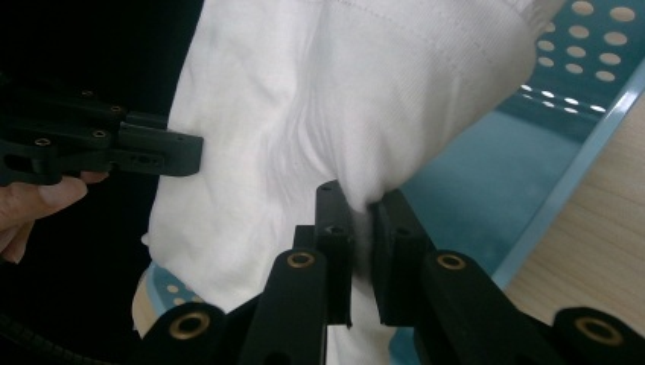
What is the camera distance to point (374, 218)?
0.299 feet

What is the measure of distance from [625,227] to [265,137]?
0.642ft

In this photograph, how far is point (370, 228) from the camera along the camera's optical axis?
0.302 feet

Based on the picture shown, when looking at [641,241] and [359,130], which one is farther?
[641,241]

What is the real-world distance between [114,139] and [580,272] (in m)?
0.255

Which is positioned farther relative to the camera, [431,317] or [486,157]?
[486,157]

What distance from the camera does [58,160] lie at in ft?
0.461

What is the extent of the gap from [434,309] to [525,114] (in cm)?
20.2

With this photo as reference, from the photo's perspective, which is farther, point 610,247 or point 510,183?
point 510,183

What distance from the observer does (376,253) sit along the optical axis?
86 millimetres

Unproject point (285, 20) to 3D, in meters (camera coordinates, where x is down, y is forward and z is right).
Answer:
(-0.071, 0.145, -0.016)

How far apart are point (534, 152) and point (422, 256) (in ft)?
0.584

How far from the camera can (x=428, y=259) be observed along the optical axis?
0.070m

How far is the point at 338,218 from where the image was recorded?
82 mm

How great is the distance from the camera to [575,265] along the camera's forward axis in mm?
181

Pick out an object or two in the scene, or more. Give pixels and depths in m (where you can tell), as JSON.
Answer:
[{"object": "basket", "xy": [533, 152], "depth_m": 0.208}, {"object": "cloth", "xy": [343, 92]}]

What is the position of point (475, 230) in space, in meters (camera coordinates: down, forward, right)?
(0.031, 0.215, 0.100)

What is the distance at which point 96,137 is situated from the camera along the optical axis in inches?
5.97
